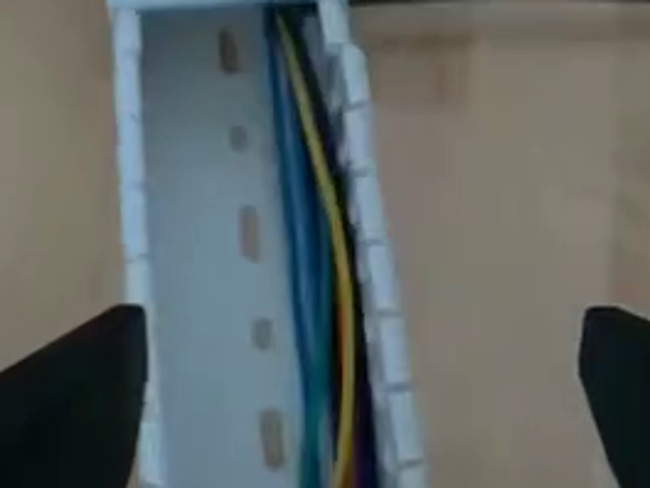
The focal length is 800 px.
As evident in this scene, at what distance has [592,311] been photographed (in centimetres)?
11.0

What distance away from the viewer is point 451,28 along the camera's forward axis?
22.9cm

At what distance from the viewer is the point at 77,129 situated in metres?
0.210

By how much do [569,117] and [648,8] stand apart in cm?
4.7

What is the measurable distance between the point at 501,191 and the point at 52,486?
0.167 metres

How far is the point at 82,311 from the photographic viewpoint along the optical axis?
200 millimetres

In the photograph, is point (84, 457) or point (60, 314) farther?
point (60, 314)

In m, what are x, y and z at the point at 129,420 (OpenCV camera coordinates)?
(-0.024, 0.021, 0.098)

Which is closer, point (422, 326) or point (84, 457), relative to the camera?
point (84, 457)

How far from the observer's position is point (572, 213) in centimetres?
22.2

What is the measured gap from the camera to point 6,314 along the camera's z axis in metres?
0.197

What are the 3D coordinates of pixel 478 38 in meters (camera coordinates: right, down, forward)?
(0.044, -0.060, 0.230)

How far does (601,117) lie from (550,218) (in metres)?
0.036

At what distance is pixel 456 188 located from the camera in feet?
0.716

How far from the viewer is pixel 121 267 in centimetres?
20.4

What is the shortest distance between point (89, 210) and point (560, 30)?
0.475 ft
